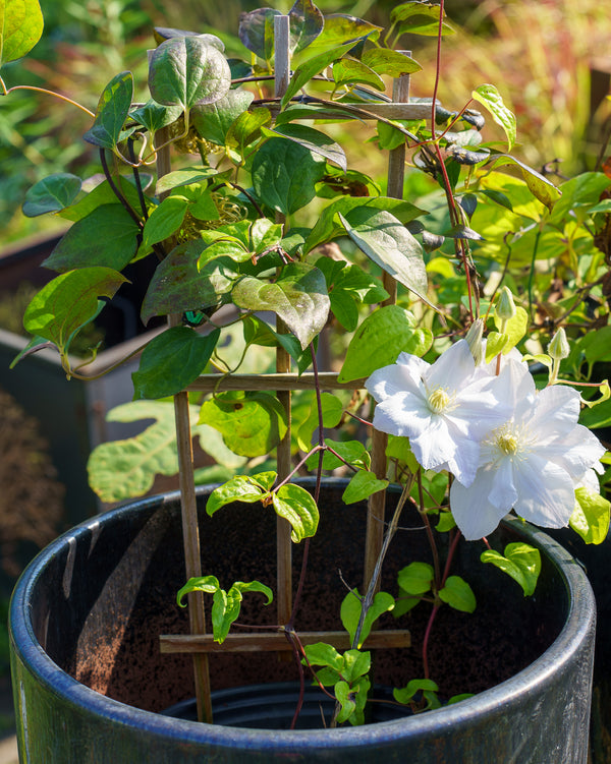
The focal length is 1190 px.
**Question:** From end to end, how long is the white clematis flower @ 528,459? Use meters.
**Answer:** Somewhere around 0.137 meters.

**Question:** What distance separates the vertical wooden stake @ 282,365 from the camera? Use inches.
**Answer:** Its depth is about 41.3 inches.

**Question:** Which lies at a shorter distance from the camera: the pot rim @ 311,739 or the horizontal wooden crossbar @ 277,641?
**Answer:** The pot rim, by the look of it.

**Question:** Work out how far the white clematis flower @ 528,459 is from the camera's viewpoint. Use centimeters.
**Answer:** Depth: 92.2 centimeters.

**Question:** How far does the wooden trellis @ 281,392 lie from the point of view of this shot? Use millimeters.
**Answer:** Somewhere near 1047 millimeters.

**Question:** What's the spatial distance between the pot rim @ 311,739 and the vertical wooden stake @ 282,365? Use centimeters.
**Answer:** It's about 37.1 centimeters.

